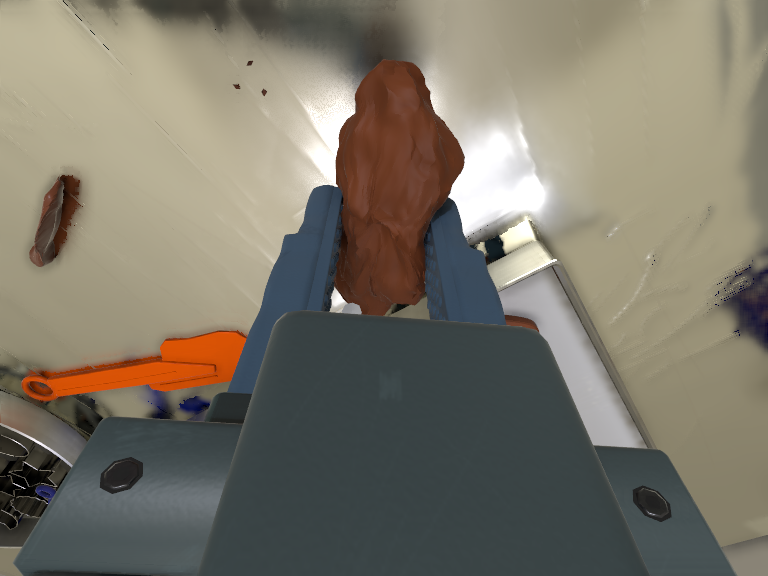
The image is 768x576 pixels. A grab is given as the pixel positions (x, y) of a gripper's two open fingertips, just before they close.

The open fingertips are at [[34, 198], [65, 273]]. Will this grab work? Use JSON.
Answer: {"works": false, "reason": "slips"}

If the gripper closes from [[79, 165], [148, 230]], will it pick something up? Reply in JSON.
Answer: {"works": false, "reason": "misses"}

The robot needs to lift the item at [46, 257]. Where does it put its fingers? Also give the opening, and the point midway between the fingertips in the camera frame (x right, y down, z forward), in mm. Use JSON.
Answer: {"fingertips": [[31, 216], [76, 238]], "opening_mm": 26, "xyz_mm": [-204, -37, 282]}

